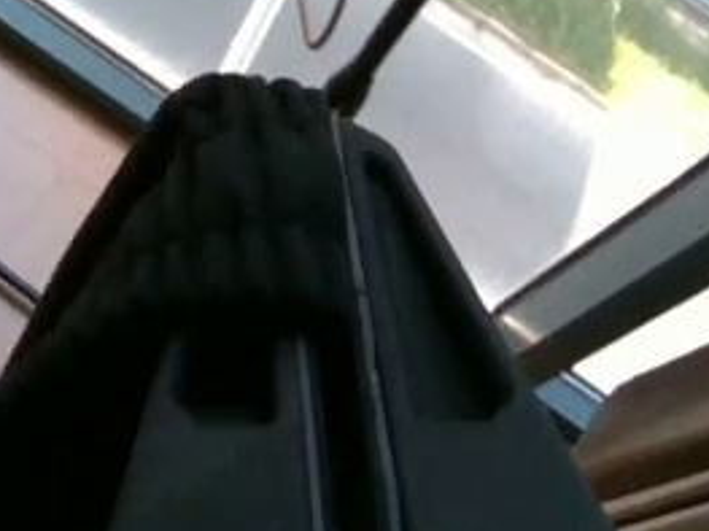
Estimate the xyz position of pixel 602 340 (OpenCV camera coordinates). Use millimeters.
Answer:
(348, 105, 1317)

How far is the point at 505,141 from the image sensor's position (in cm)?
136.3

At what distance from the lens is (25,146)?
1385 millimetres

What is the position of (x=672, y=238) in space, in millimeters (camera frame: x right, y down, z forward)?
(404, -38, 1184)

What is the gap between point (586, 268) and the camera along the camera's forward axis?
1374mm

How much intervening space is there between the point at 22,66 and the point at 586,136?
94.2 cm

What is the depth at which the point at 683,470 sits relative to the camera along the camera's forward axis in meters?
1.327

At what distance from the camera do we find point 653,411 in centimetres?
137.2

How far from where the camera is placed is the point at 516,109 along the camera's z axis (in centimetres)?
130.9

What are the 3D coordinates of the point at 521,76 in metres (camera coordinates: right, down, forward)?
(0.233, -0.271, 1.263)

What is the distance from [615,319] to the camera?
4.186 ft

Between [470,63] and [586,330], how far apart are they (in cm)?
42.0

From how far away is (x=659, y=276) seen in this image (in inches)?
46.75

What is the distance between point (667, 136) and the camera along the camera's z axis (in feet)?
4.081

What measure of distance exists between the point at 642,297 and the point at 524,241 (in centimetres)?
31.2
